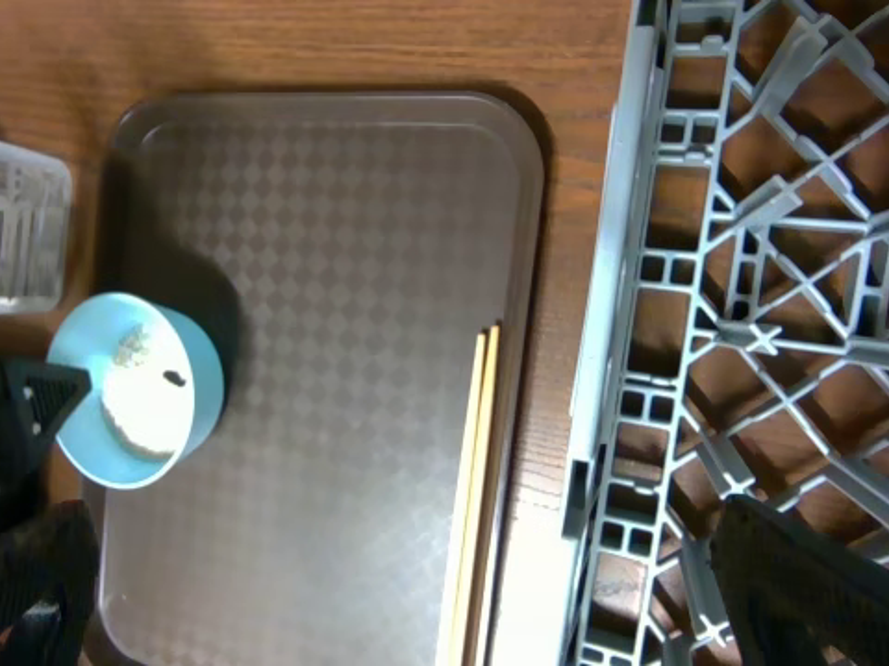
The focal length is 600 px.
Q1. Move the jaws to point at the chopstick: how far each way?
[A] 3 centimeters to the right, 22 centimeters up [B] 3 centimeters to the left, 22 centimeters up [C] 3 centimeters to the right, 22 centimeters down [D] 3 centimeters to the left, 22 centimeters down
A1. C

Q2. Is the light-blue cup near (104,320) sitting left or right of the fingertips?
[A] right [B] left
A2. B

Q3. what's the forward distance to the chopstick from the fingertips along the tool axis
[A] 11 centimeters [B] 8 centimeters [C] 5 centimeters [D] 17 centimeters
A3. D

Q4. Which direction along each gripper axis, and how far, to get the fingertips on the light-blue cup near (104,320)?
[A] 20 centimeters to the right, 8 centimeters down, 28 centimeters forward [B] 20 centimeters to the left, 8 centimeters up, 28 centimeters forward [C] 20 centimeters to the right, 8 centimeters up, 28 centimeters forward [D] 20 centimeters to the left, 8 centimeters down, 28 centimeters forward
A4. D

